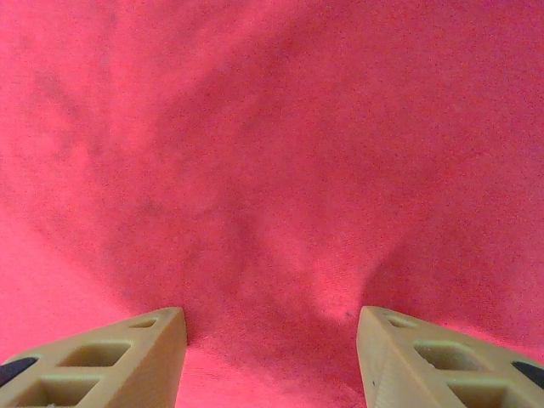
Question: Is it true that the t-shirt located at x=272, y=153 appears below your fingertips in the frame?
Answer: no

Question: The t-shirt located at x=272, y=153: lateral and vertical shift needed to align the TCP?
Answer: left by 0.0 cm, then up by 4.4 cm

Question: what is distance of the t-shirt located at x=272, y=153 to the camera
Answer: 8.7 cm

